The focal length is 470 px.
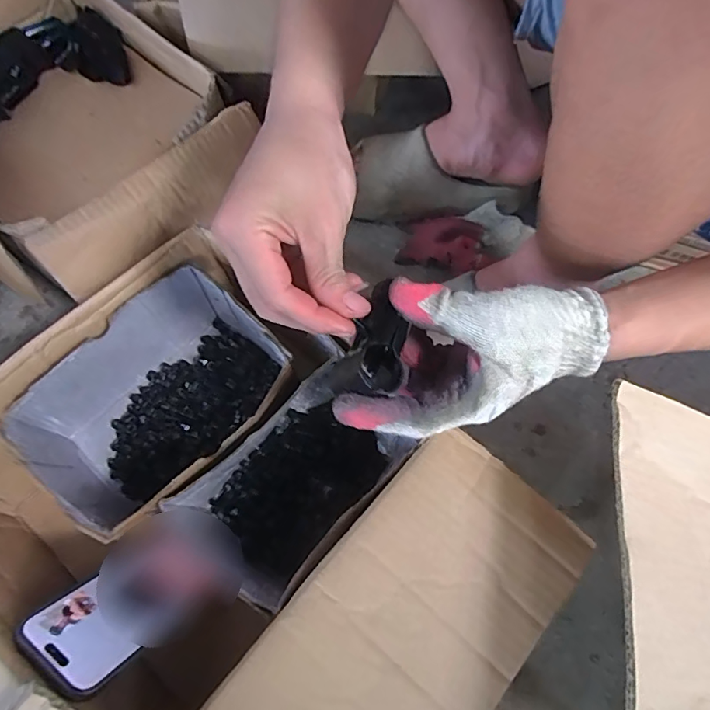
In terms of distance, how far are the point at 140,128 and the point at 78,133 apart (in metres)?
0.08

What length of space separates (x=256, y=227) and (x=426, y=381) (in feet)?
0.47

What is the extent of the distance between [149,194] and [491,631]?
0.48 metres

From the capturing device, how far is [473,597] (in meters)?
0.30

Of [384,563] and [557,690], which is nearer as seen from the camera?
[384,563]

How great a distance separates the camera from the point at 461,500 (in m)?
0.33

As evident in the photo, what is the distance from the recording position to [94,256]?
46.7 centimetres

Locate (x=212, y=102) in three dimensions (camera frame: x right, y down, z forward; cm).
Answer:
(-14.9, -26.5, 51.7)

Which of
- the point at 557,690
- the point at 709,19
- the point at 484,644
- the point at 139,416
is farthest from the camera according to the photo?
the point at 139,416

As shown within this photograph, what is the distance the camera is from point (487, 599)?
0.30m

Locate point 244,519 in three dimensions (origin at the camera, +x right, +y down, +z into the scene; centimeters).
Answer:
(-10.2, 15.2, 43.6)

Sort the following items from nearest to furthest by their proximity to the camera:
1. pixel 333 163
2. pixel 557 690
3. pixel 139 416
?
pixel 333 163 < pixel 557 690 < pixel 139 416

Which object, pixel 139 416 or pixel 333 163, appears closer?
pixel 333 163

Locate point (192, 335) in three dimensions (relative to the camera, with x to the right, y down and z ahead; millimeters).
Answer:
(-174, -20, 519)

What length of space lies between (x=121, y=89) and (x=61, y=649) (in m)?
0.61

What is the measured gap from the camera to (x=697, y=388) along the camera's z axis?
19.32 inches

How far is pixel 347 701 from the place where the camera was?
0.921 feet

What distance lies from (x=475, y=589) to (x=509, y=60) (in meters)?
0.49

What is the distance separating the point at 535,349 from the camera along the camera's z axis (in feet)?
0.89

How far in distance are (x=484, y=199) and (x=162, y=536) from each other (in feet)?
1.62

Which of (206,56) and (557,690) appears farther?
(206,56)

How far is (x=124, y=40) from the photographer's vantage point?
638mm

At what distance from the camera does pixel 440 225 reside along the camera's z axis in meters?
0.55
